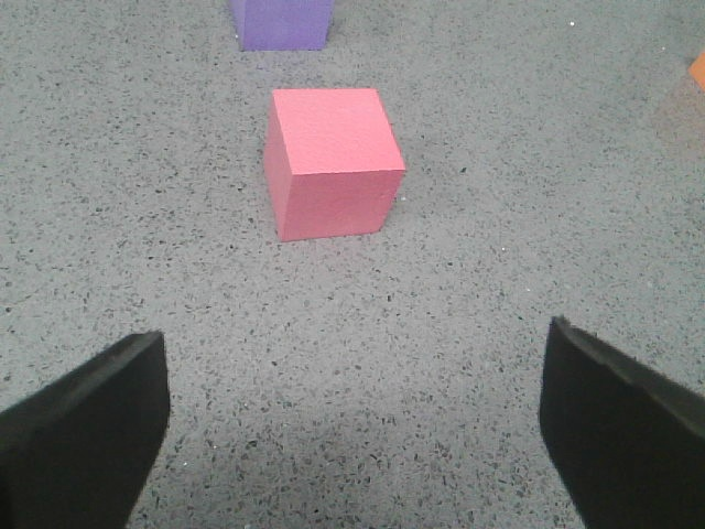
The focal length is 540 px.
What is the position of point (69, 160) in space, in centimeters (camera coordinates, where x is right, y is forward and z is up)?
(-15.8, 30.4, 4.4)

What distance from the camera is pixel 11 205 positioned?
28.1 centimetres

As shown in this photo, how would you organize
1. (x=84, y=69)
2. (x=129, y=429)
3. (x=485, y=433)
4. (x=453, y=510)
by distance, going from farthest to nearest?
(x=84, y=69), (x=485, y=433), (x=453, y=510), (x=129, y=429)

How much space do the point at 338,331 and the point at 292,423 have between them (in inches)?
2.04

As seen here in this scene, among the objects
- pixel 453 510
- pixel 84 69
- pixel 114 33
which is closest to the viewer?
pixel 453 510

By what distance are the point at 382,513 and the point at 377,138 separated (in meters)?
0.178

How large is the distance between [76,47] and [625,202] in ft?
1.247

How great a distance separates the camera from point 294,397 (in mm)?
255

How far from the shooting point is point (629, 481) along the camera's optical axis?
0.251 ft

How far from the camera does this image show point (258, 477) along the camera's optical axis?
23.3cm

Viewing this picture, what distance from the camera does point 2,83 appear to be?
324mm

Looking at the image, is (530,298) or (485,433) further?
(530,298)

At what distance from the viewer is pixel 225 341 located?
0.264 meters

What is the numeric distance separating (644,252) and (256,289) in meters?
0.251

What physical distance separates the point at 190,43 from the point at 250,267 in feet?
0.604

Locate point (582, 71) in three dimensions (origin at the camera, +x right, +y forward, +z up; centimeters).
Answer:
(19.2, 45.6, 14.1)

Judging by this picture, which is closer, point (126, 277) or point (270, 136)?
point (126, 277)

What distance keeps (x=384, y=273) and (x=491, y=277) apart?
0.065 metres

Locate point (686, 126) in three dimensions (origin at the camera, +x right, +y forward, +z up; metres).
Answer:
(0.270, 0.441, 0.092)

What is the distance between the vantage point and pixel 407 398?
26.6 cm

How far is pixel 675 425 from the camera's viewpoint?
0.069 meters

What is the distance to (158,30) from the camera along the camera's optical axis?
37.7 cm

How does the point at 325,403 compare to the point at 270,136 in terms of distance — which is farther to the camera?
the point at 270,136
